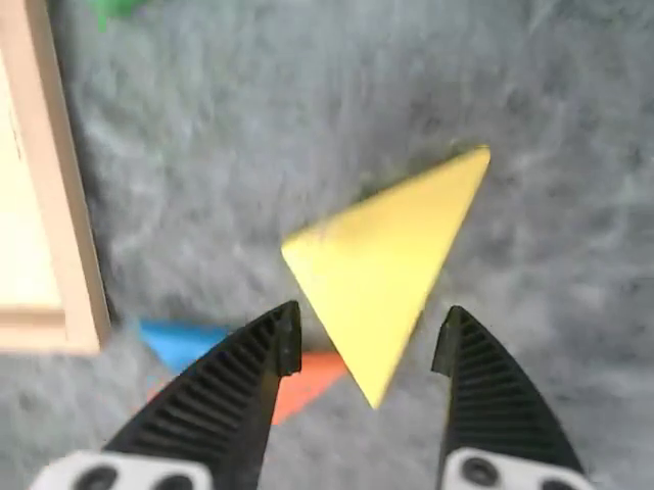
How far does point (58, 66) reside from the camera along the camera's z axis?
13.8 cm

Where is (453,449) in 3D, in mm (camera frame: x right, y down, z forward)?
(22, 36, 79)

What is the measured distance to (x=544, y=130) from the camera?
0.140 m

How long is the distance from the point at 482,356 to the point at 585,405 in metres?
0.104

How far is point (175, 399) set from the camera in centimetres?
9.0

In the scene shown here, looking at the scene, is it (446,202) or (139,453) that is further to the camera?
(446,202)

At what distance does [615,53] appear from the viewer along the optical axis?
132 mm

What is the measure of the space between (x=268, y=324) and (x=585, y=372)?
126 millimetres

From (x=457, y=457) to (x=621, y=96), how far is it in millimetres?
119

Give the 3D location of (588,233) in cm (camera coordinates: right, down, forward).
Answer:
(8.7, -0.2, 15.2)

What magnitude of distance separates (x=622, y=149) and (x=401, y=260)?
75mm

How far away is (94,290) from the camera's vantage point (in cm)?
16.1

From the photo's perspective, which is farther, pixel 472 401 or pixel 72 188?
pixel 72 188

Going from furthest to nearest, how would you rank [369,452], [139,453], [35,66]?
[369,452], [35,66], [139,453]

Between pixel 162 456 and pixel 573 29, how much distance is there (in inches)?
5.72

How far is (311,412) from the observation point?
18.4cm

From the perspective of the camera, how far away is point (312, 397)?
18.1cm

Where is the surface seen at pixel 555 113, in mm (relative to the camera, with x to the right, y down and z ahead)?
(69, -37, 138)

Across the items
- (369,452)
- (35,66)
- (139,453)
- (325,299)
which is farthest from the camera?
(369,452)

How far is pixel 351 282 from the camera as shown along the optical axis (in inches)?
6.22

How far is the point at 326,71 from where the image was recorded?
136mm

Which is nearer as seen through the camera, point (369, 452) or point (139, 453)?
point (139, 453)

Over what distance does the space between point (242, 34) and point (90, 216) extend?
79 mm
